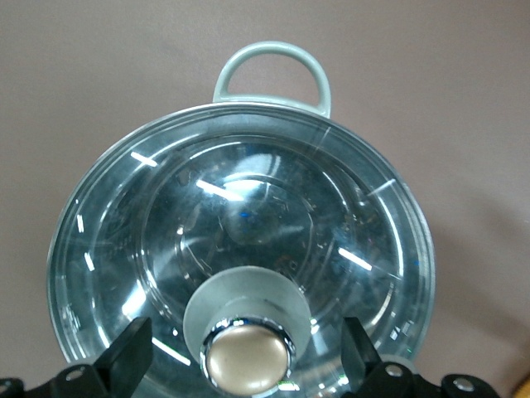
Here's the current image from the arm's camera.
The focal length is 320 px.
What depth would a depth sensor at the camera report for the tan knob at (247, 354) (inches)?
5.8 inches

